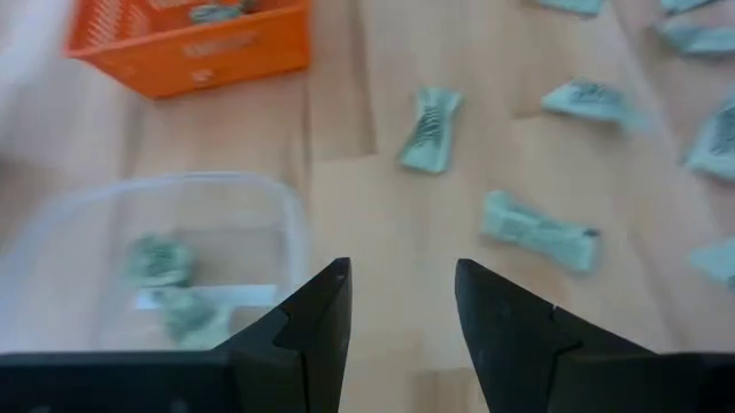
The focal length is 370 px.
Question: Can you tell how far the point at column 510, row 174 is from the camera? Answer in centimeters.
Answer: It's 22.1 centimeters away.

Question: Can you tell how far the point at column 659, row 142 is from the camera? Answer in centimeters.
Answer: It's 21.9 centimeters away.

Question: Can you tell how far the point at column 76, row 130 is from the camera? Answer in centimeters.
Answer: It's 26.8 centimeters away.

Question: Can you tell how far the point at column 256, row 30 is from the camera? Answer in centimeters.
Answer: It's 22.6 centimeters away.

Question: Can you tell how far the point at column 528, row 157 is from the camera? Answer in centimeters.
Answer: It's 22.4 centimeters away.

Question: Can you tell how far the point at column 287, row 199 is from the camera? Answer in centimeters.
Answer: It's 23.0 centimeters away.

